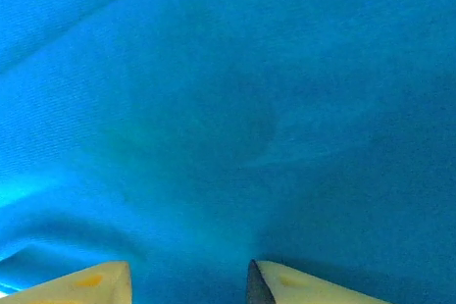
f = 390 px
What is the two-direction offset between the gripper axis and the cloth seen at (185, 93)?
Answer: left by 1 mm; up by 43 mm
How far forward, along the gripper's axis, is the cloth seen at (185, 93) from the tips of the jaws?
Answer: roughly 13 mm
